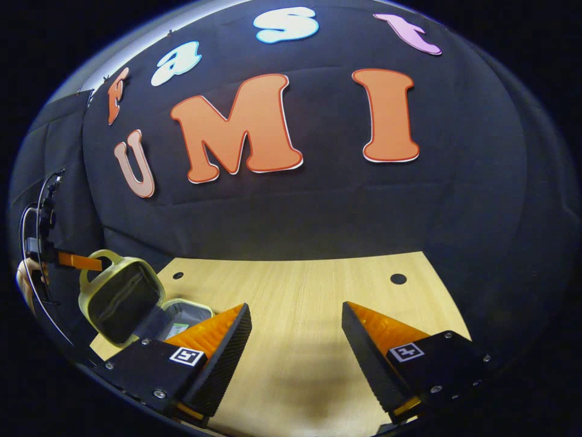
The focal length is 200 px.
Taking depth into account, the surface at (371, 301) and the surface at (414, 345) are 18.2 inches apart.
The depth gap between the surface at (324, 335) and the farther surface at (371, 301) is 2.8 inches.
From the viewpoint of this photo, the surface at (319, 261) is 26.6 inches away.
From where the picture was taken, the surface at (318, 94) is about 15.1 inches away.
